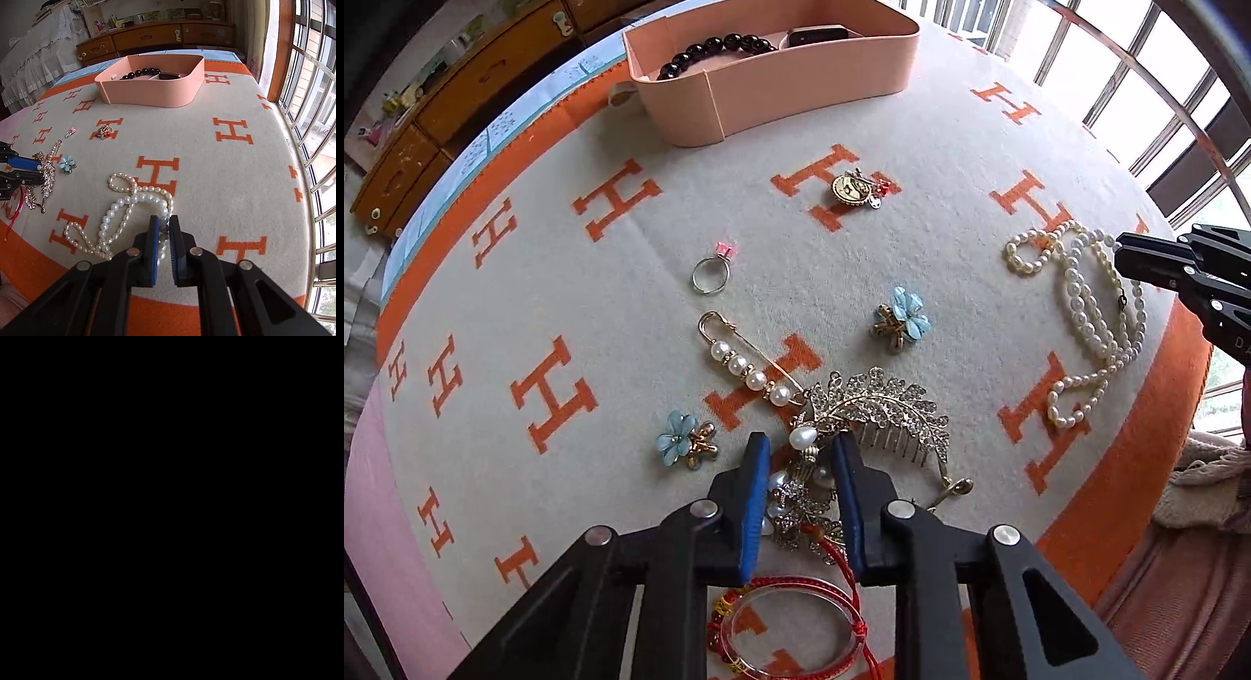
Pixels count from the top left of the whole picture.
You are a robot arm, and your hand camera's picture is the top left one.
**Question:** I'm trying to figure out how much farther back the spot at pixel <206, 120> is than the spot at pixel <200, 261>. Any idea in centimeters? Reply in plain English.
**Answer:** Around 14 cm deeper.

**Question:** is the spot at pixel <225, 211> further away than 20 cm from cam
(yes/no)
**Answer:** No.

**Question:** how far away is the spot at pixel <207, 138> from the camera in this shot
Report lengths in centimeters. Reply in plain English.
**Answer:** Approximately 19 cm.

**Question:** Which sits in front relative to the camera, the spot at pixel <168, 129> or the spot at pixel <92, 259>? Reply in plain English.
**Answer:** Closer: the spot at pixel <92, 259>

**Question:** I'd like the distance from the camera to the spot at pixel <47, 233>. Report lengths in centimeters. Reply in plain English.
**Answer:** Its depth is about 14 cm.

**Question:** The spot at pixel <200, 261> and the spot at pixel <92, 259>: distance in centimeters? Reply in plain English.
**Answer:** It comes to 11 cm.

